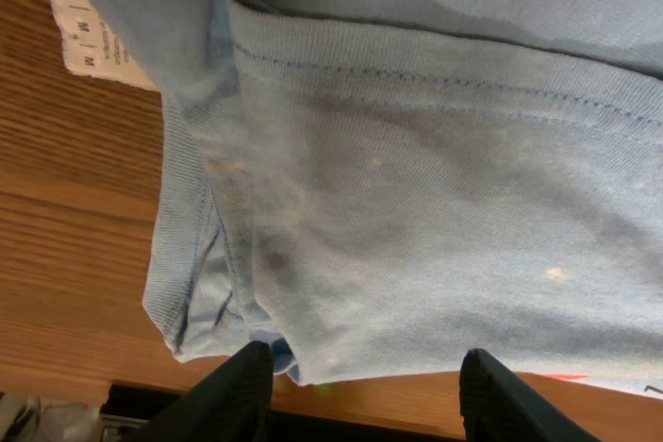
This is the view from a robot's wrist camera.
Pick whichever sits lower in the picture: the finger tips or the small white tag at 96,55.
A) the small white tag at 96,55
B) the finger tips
B)

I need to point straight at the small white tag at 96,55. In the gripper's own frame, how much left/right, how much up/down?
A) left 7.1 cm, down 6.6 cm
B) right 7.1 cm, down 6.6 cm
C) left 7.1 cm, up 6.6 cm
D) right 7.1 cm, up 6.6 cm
C)

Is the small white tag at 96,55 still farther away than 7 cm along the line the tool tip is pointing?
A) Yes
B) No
B)

